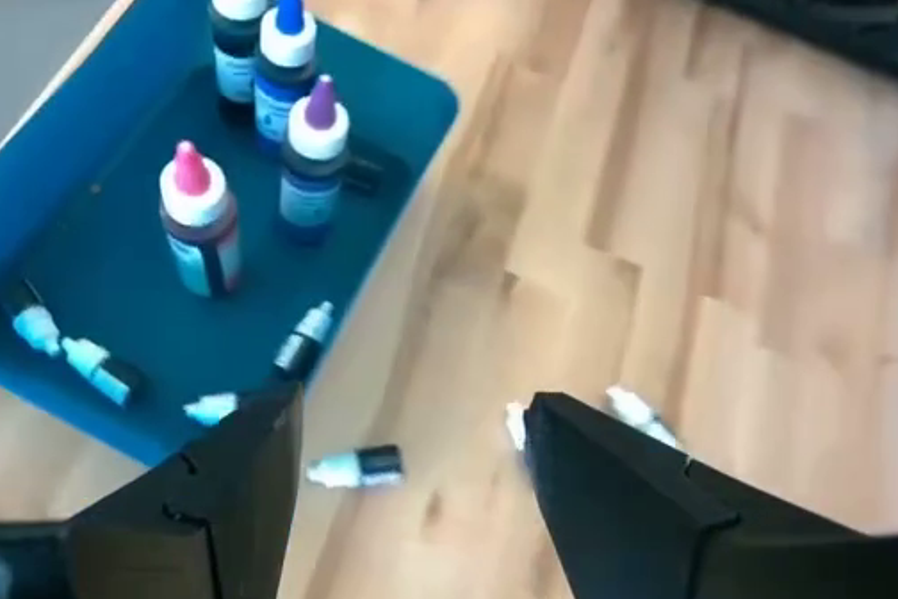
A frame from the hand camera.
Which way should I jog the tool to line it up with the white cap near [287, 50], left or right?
left
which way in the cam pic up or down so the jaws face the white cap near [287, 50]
up
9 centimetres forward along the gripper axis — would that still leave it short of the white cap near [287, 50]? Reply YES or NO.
YES
